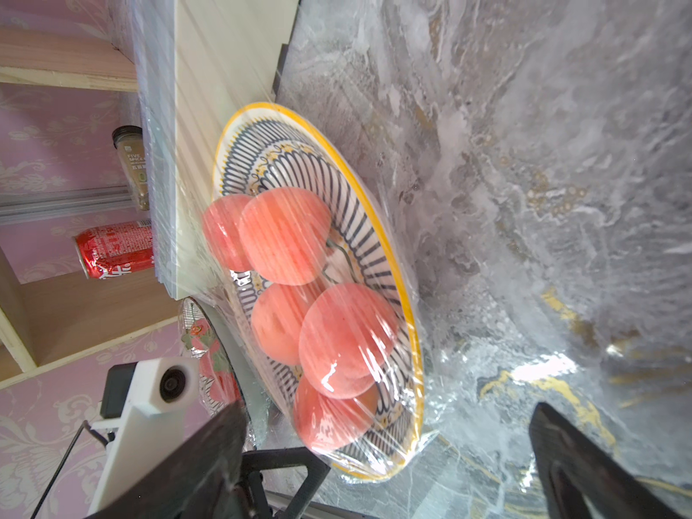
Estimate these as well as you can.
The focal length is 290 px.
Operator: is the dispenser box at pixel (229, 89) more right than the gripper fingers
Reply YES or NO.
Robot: NO
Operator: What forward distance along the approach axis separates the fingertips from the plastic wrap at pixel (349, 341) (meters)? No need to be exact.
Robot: 0.03 m
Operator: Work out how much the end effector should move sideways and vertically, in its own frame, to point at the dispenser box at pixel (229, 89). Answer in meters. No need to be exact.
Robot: left 0.09 m, then up 0.09 m
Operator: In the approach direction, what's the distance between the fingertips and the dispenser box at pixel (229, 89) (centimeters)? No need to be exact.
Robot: 12 cm
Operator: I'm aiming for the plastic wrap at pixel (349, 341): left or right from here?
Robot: left
